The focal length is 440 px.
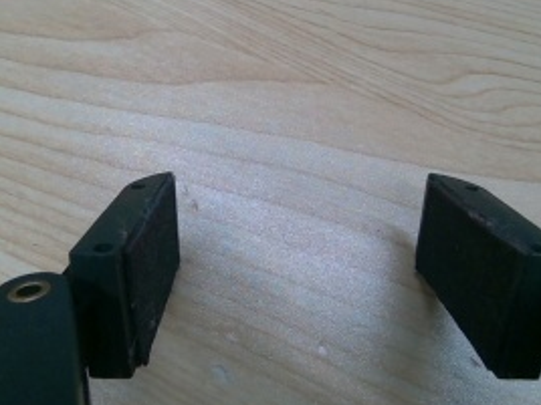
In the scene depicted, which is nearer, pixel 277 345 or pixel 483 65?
pixel 277 345

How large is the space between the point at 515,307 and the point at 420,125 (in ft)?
0.244

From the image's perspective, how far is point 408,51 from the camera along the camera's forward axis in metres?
0.146

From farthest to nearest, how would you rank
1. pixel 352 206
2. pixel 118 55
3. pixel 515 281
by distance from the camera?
pixel 118 55 → pixel 352 206 → pixel 515 281

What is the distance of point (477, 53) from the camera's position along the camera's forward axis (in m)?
0.146

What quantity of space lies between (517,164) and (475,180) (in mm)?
15

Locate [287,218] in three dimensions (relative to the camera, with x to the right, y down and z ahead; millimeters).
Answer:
(5, 4, 117)

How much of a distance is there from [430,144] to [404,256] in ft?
0.122

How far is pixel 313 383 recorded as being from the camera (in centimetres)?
10.0

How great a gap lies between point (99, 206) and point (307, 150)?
6.0 cm

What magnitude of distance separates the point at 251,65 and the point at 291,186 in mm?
46

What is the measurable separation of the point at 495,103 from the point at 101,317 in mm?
129

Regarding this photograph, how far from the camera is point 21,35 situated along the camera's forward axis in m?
0.144

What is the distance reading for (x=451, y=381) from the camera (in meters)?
0.101

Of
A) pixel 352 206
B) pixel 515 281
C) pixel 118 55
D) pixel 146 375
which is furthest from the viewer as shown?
pixel 118 55

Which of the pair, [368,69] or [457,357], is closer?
[457,357]

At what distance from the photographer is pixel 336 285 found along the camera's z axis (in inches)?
4.32

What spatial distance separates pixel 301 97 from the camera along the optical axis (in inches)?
5.33

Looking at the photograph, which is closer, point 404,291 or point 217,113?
point 404,291

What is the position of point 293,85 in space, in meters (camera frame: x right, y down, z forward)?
(0.007, -0.037, 0.137)

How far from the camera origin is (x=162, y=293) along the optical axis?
8.4cm

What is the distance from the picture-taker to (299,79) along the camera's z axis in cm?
13.9

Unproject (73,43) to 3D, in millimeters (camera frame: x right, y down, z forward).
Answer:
(-65, -53, 143)
